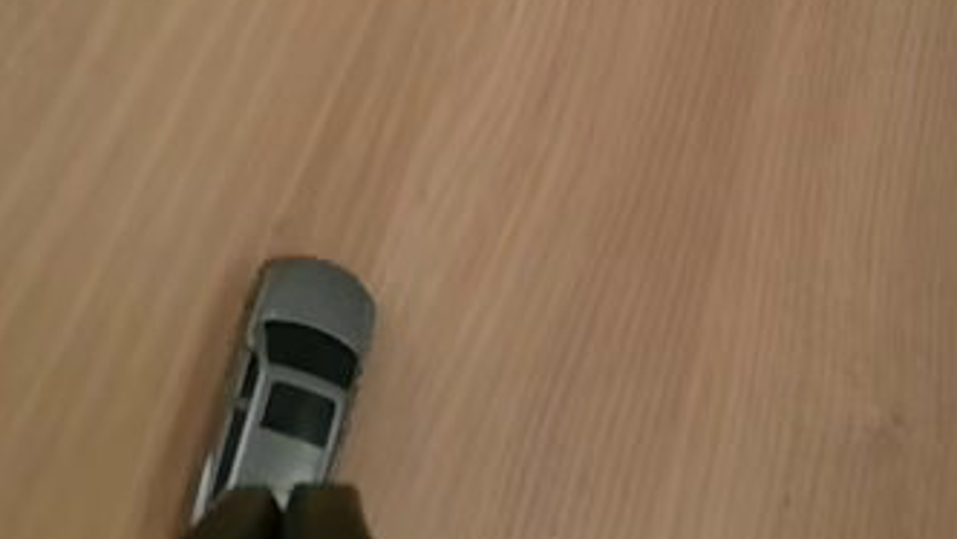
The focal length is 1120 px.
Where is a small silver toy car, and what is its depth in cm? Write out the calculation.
Location: (298, 364)
Endpoints: (231, 382), (347, 417)
Size in pixels = √((347 - 231)² + (417 - 382)²) = 121 px
Actual size ≈ 2.4 cm
Distance = focal length · actual size / size in pixels = 1120 · 2.4 / 121 = 22.2 cm
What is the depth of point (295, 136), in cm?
25.9
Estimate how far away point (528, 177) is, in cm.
27.7
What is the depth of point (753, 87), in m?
0.31
